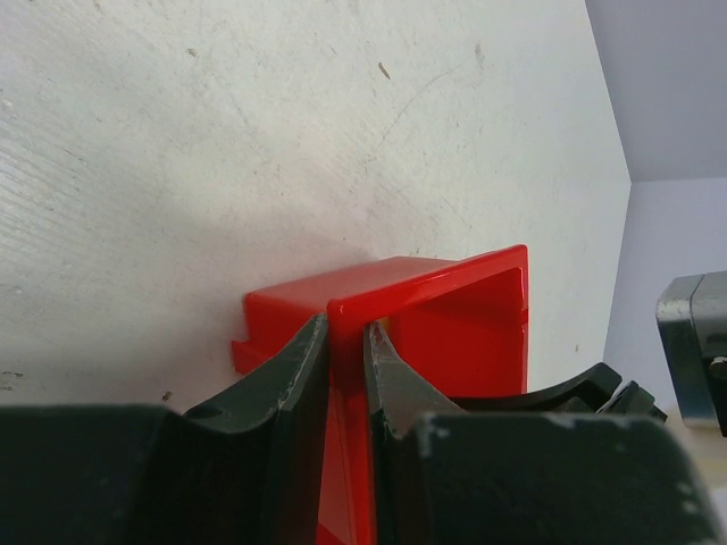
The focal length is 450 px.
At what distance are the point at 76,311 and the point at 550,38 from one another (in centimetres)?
50.9

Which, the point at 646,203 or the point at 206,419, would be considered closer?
the point at 206,419

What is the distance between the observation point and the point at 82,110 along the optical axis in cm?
14.4

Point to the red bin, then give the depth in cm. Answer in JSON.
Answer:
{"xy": [454, 307], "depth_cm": 24.4}

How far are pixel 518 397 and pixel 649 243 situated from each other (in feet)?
2.599

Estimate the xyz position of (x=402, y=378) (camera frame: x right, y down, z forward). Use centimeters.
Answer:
(0.9, 2.1, 9.3)

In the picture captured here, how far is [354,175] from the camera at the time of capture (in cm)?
24.8

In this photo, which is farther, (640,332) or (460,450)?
(640,332)

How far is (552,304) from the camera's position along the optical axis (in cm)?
53.4

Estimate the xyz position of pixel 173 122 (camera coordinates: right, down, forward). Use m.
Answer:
(-0.071, -0.059, 0.167)

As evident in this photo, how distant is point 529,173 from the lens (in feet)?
1.472

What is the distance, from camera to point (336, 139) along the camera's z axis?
23.5 centimetres

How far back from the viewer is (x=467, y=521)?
0.029m

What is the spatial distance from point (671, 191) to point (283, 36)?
893mm

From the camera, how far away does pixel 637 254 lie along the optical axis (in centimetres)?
83.3

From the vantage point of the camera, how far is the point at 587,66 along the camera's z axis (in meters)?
0.583

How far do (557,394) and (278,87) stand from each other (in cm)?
18.1

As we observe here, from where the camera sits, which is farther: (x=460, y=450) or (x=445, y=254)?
(x=445, y=254)
